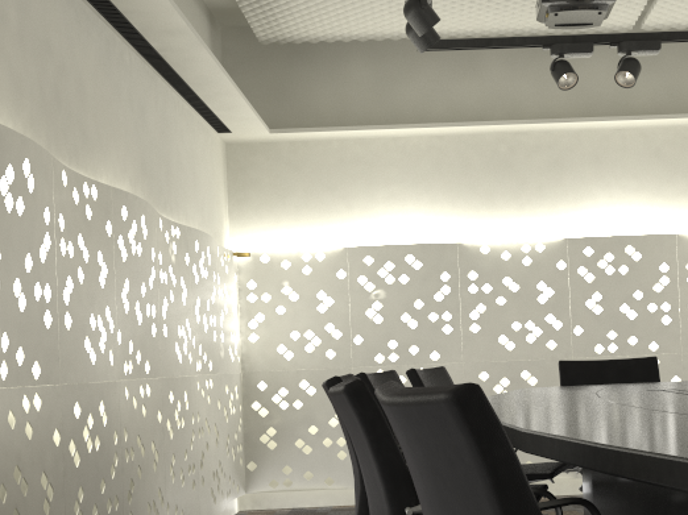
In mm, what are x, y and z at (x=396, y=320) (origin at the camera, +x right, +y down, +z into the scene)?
(282, 342, 6312)

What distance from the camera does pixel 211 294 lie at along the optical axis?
5643 mm

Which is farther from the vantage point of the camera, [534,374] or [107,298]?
[534,374]

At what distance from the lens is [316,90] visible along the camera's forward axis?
21.6 ft

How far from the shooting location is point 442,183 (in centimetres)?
649

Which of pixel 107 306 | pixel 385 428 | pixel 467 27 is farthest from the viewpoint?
pixel 467 27

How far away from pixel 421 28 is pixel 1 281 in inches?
66.1

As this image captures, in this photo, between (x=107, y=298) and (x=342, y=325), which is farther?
(x=342, y=325)

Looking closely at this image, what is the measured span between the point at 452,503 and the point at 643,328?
5.06m

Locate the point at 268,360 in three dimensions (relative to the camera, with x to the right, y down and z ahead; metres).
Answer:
(-0.40, 0.55, 6.33)

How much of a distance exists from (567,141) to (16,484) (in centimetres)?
418

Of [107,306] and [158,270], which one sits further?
[158,270]

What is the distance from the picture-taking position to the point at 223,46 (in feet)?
21.8

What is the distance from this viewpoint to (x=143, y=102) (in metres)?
4.80

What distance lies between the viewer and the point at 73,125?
387cm

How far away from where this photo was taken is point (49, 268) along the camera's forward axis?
337cm

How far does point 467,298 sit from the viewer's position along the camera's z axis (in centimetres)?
629

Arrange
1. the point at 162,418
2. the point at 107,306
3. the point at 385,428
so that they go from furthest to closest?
the point at 162,418 → the point at 107,306 → the point at 385,428

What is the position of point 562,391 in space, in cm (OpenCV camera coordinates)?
(72, 45, 382)

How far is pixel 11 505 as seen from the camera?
9.75ft

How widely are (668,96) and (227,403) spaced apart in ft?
9.64

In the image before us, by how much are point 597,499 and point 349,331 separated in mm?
3654

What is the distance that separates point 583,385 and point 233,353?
2.06 meters
